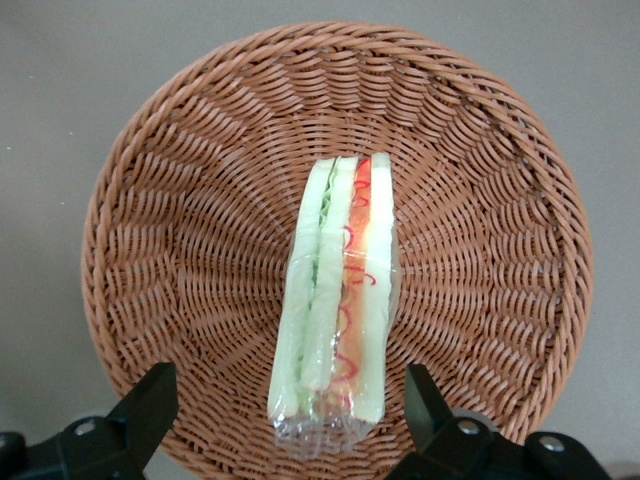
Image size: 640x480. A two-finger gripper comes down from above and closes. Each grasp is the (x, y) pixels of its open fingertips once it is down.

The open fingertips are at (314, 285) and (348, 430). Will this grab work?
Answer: No

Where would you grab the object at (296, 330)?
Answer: [[262, 279], [415, 295]]

